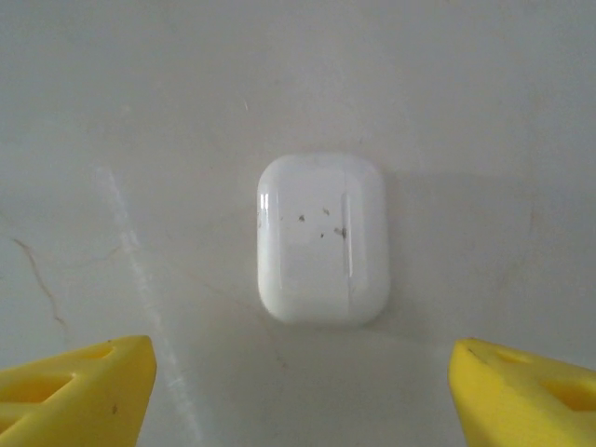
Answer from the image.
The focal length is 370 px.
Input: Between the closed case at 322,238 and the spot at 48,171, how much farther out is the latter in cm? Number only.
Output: 2.1
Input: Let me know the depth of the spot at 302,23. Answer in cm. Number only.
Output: 14.6
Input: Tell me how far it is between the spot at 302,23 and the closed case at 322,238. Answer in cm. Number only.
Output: 8.9
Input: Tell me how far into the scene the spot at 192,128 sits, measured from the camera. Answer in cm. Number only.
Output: 14.3
